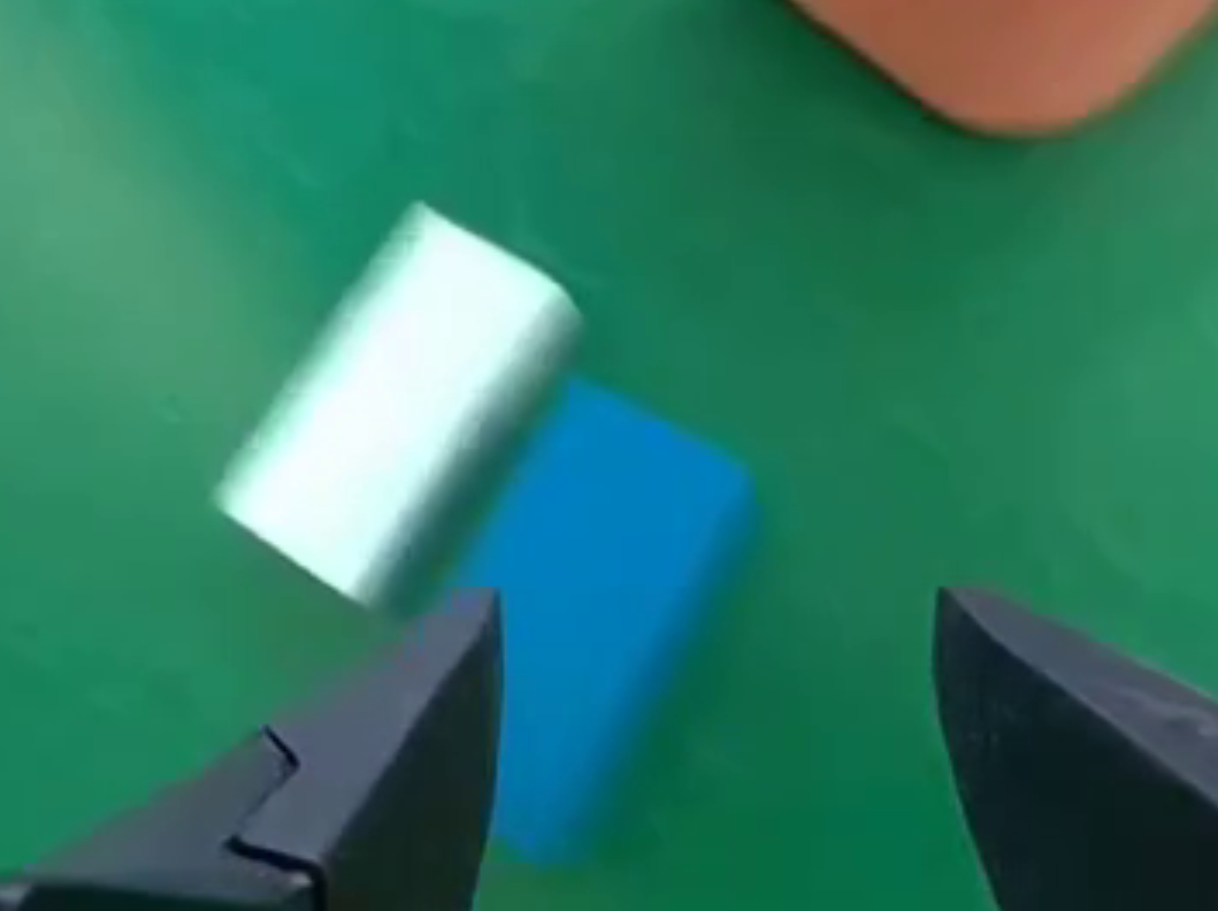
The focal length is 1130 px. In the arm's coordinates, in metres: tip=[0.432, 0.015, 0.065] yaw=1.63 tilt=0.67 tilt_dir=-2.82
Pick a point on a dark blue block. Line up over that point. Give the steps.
Dark blue block: at (591, 609)
Going straight down, the gripper lands at: (797, 694)
Error right in the image: about -0.025 m
Error up in the image: about 0.011 m
Image right, in the arm's axes = (cos(yaw), sin(yaw)) = (cos(1.63), sin(1.63)) = (-0.059, 0.998)
Image up, in the arm's axes = (-sin(yaw), cos(yaw)) = (-0.998, -0.059)
Move = error right * image right + error up * image up = -0.025 * (-0.059, 0.998) + 0.011 * (-0.998, -0.059) = (-0.010, -0.026) m
New position = tip + move = (0.432, 0.015) + (-0.010, -0.026) = (0.422, -0.011) m
Length of the move = sqrt((-0.010)^2 + (-0.026)^2) = 0.028 m
Lined up before moving (within 0.02 m)? 0.028 >= 0.02, so no
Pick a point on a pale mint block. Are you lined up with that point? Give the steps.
Pale mint block: at (398, 405)
Going straight down, the gripper lands at: (797, 694)
Error right in the image: about -0.060 m
Error up in the image: about 0.046 m
Image right, in the arm's axes = (cos(yaw), sin(yaw)) = (cos(1.63), sin(1.63)) = (-0.059, 0.998)
Image up, in the arm's axes = (-sin(yaw), cos(yaw)) = (-0.998, -0.059)
Move = error right * image right + error up * image up = -0.060 * (-0.059, 0.998) + 0.046 * (-0.998, -0.059) = (-0.042, -0.063) m
New position = tip + move = (0.432, 0.015) + (-0.042, -0.063) = (0.390, -0.048) m
Length of the move = sqrt((-0.042)^2 + (-0.063)^2) = 0.076 m
Lined up (within 0.02 m)? 0.076 >= 0.02, so no
